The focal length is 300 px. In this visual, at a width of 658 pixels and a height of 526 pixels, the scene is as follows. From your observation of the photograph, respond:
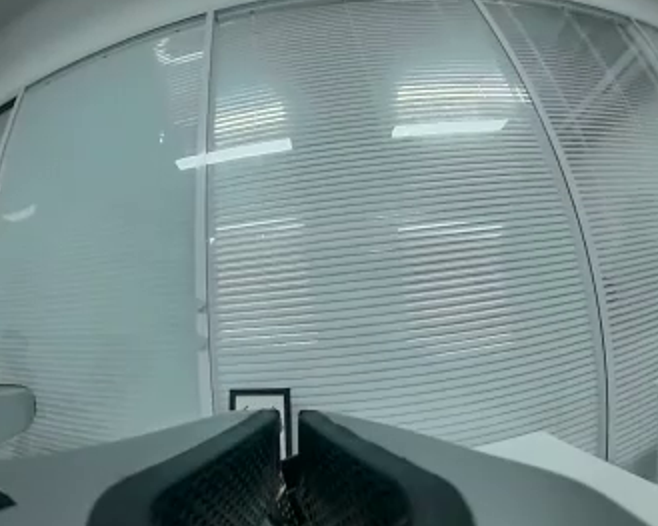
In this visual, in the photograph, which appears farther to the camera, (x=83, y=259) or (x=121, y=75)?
(x=121, y=75)

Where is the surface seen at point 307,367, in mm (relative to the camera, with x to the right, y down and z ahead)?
(-52, 261, 730)

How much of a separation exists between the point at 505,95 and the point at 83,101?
66.11 inches

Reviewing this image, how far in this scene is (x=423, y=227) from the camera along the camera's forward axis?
81.1 cm

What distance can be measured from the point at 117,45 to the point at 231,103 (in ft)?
2.69

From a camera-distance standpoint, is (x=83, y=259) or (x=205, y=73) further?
(x=205, y=73)

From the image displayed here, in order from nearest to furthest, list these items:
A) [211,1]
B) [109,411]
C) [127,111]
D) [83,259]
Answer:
[109,411] → [83,259] → [127,111] → [211,1]

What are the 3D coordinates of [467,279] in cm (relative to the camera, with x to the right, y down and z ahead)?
(36.6, 4.1, 77.8)

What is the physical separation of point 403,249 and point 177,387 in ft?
2.34

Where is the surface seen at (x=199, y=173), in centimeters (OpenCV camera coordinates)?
(-39.5, -28.1, 85.3)

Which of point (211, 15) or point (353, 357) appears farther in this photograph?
point (211, 15)

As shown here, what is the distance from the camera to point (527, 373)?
720 millimetres

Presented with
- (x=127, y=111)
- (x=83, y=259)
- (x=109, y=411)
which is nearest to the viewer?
(x=109, y=411)

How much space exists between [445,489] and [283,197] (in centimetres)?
82.9

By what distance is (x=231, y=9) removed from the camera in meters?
1.03

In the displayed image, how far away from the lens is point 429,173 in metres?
0.85

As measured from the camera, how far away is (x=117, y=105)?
3.111 ft

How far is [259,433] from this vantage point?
0.09 metres

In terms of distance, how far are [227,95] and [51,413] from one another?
4.124 ft

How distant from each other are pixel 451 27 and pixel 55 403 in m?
1.99

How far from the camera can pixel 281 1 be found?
3.403 ft

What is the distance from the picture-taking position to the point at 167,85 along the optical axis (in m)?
0.95

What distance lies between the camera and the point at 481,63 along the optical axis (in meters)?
0.95
